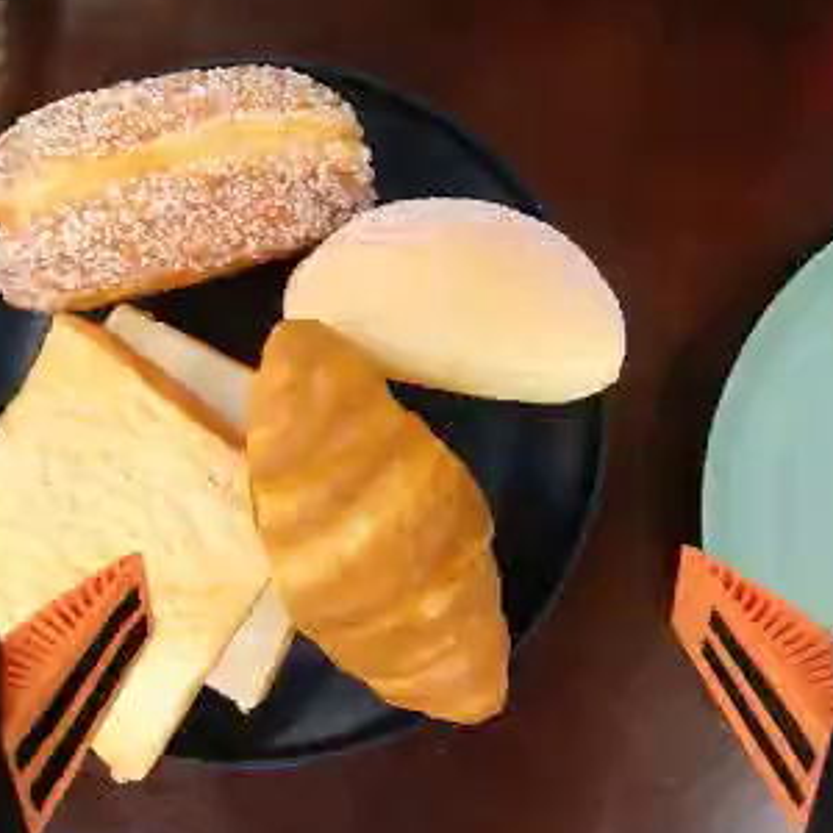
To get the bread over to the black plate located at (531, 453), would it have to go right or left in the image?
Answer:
right
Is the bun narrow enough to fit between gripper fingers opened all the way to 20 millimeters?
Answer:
no
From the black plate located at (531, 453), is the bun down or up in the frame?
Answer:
up
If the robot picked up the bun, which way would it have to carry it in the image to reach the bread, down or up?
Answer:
down
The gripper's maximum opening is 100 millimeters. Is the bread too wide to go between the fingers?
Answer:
no
